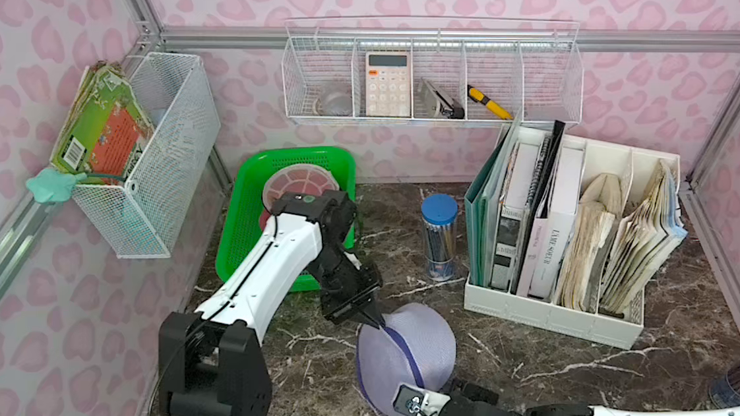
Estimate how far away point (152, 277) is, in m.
0.995
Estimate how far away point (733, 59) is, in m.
1.025
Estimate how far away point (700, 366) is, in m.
0.921
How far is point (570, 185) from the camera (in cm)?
85.0
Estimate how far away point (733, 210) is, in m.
1.140
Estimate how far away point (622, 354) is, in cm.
93.6
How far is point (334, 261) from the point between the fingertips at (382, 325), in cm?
16.5
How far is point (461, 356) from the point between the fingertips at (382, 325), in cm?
20.1
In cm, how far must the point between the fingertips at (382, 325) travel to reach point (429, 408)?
22.1
